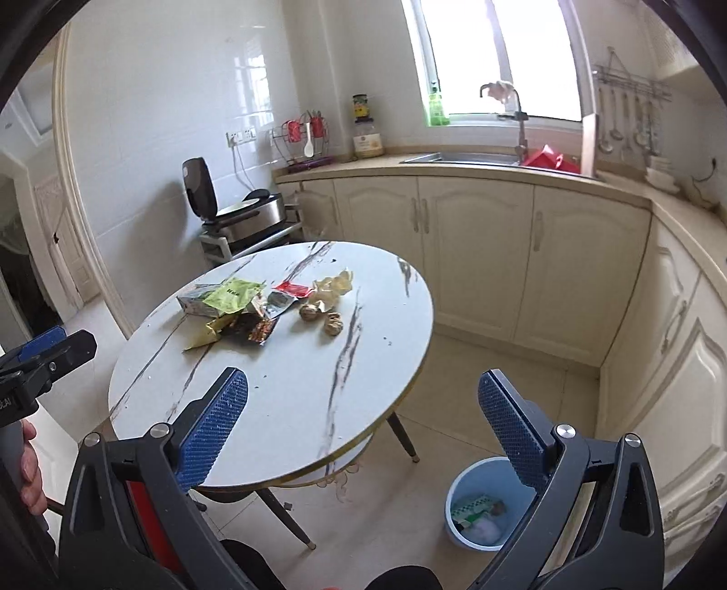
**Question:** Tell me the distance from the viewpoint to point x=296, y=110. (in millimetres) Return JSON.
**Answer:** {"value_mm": 1374}

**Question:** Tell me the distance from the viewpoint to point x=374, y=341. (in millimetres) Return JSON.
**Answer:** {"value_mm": 327}

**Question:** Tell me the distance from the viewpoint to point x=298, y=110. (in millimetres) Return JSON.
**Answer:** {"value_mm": 1388}

